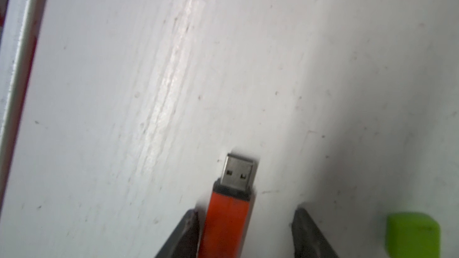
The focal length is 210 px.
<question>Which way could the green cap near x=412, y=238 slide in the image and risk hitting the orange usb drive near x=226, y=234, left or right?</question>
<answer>left</answer>
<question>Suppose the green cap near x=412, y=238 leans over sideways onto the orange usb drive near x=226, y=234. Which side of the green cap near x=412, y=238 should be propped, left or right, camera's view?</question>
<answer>left</answer>
